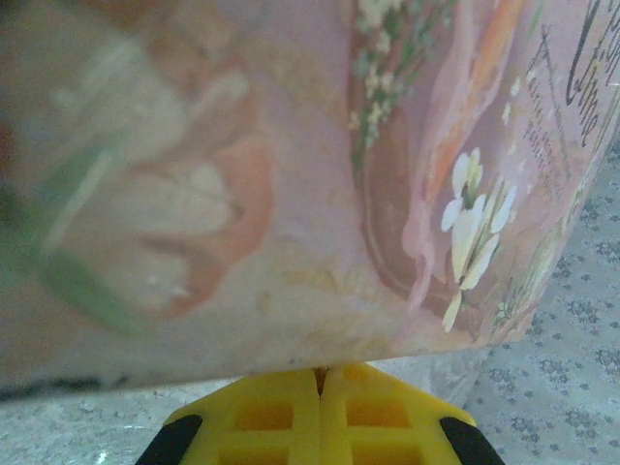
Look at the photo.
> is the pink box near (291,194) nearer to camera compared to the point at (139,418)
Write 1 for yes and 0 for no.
1
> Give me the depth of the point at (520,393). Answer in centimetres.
Roughly 68.4 cm.
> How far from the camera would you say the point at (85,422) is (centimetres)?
The depth is 12.3 cm.
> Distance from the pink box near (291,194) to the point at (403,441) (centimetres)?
About 4.1 cm apart.
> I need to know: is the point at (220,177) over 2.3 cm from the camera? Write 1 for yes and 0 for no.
1
